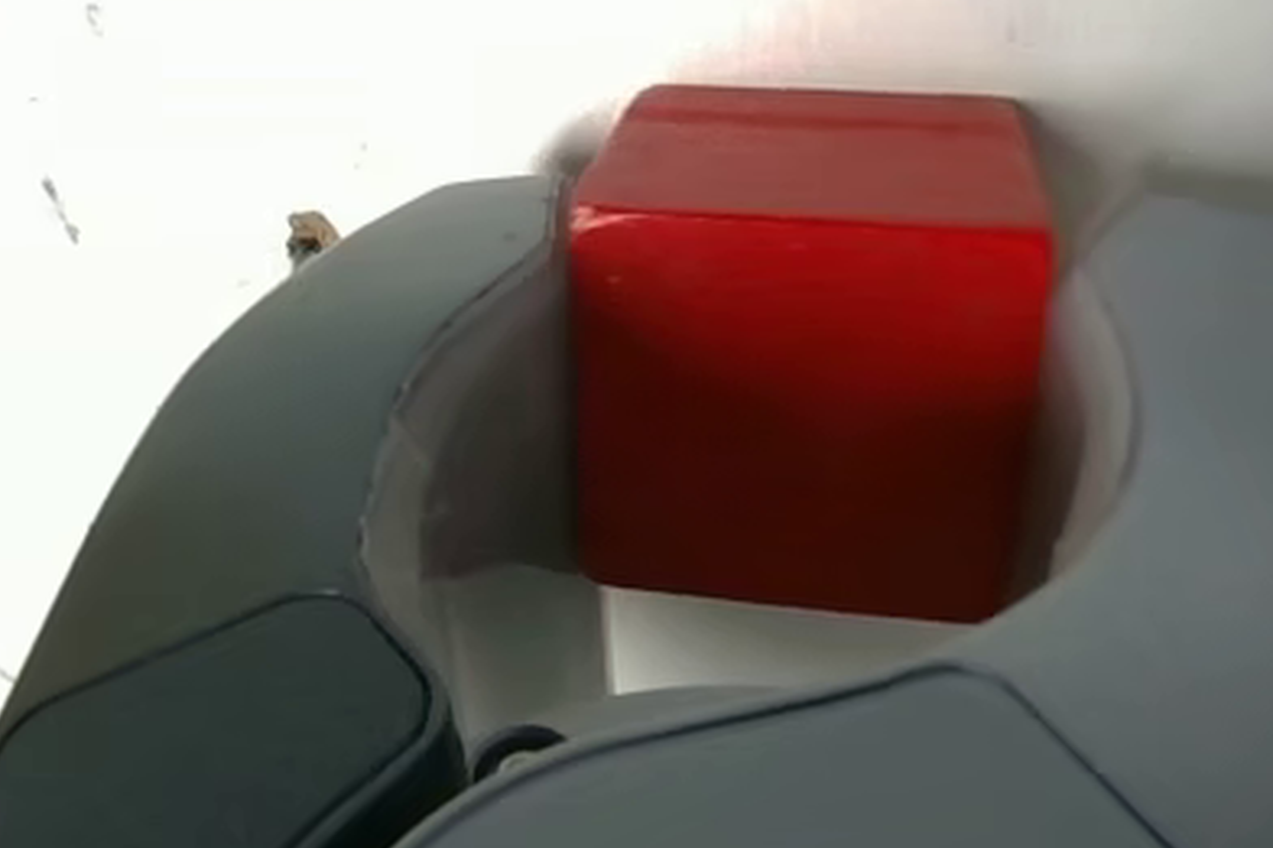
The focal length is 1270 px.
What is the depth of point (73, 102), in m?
0.16
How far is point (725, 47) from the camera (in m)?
0.14
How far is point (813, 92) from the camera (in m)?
0.14
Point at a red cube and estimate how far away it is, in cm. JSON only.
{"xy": [806, 355], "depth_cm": 10.7}
